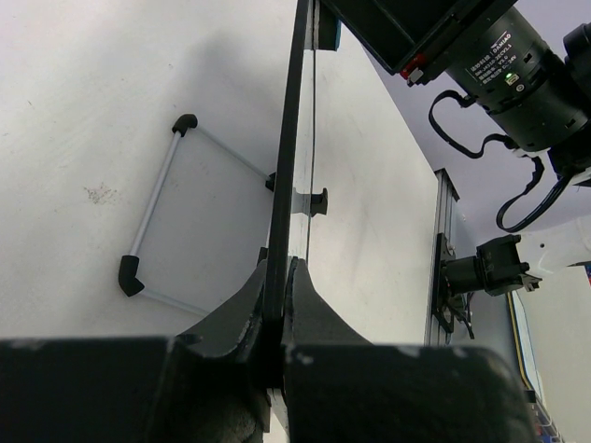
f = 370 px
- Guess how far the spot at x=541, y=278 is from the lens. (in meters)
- About 0.552 m.
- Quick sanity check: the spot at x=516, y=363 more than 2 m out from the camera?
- No.
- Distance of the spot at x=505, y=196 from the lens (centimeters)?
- About 86.0 cm.
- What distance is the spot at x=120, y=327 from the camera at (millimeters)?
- About 217 mm.
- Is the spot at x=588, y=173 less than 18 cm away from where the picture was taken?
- No.
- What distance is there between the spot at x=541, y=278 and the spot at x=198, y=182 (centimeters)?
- About 53.3 cm.
